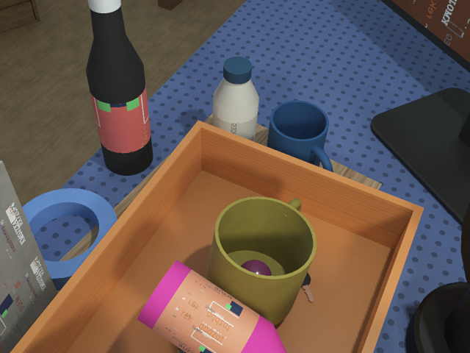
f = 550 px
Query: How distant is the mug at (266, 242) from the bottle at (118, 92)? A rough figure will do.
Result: 22 cm.
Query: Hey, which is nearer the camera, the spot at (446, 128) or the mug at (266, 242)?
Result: The mug at (266, 242).
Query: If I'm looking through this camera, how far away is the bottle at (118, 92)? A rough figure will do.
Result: 57 cm.
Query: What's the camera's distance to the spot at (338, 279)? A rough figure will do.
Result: 58 cm.
